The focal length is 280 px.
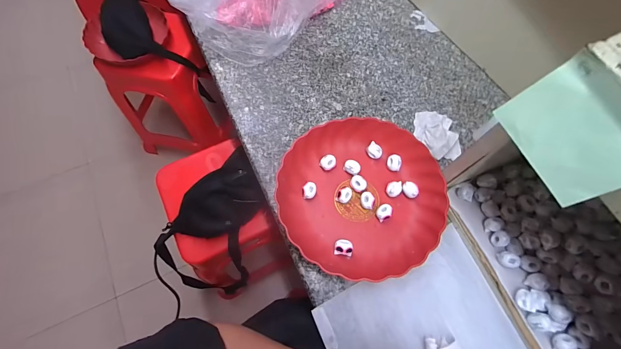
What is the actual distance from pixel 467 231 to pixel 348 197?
0.189m

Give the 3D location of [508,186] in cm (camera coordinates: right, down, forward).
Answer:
(30.9, 1.9, 43.9)

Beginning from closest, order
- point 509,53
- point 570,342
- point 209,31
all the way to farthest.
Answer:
1. point 570,342
2. point 509,53
3. point 209,31

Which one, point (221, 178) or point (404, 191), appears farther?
point (221, 178)

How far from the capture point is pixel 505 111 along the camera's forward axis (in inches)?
10.17

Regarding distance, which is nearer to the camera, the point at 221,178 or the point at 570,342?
the point at 570,342

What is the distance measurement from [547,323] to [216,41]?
720 mm

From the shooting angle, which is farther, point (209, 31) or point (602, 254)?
point (209, 31)

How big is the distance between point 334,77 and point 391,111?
0.130 metres

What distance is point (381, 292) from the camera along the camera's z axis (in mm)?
400

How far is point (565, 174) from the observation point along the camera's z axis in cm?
22.8

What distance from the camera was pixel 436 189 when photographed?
0.424 meters

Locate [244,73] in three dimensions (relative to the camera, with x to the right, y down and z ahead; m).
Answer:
(-0.129, -0.199, 0.551)

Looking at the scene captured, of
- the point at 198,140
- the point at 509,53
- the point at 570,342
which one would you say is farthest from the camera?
the point at 198,140

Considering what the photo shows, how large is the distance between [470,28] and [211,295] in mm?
1206

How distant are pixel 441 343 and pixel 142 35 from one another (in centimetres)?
103.9

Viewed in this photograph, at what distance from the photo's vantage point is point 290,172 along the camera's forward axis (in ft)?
1.426

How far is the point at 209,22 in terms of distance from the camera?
0.551m

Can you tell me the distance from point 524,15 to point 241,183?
646mm

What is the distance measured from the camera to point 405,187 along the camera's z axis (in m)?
0.445

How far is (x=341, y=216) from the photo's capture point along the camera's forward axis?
43.9cm

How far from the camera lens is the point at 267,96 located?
0.529 metres

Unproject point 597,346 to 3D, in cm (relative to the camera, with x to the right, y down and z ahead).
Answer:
(39.8, 23.8, 38.9)
